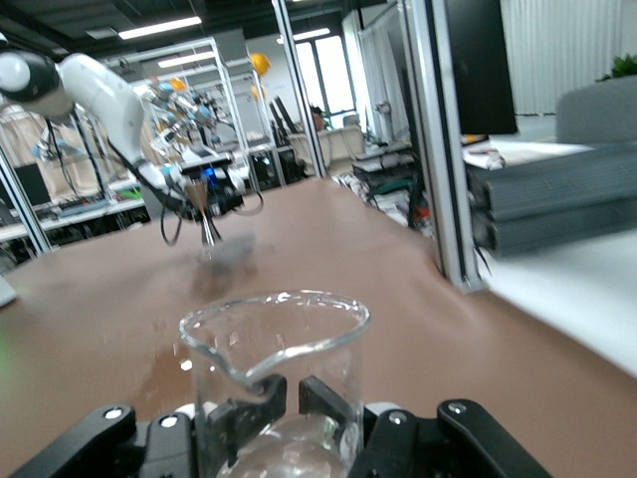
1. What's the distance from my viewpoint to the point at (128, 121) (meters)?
0.819
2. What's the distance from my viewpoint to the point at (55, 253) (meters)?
1.464
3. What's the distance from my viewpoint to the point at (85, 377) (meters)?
0.531
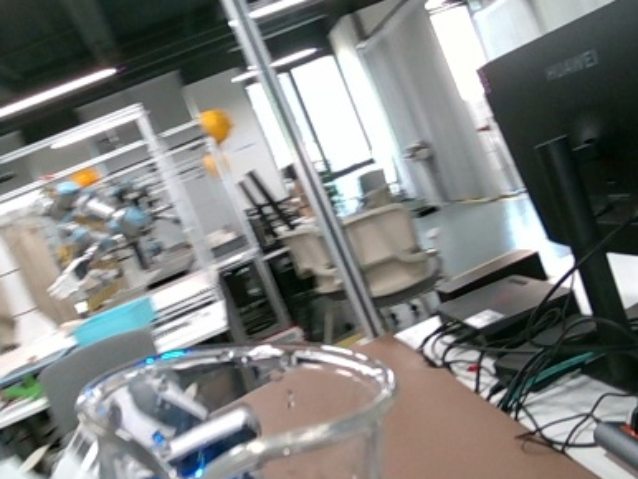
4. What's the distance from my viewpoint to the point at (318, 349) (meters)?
0.137
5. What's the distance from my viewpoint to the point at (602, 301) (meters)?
0.803
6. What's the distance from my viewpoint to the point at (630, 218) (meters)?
0.795
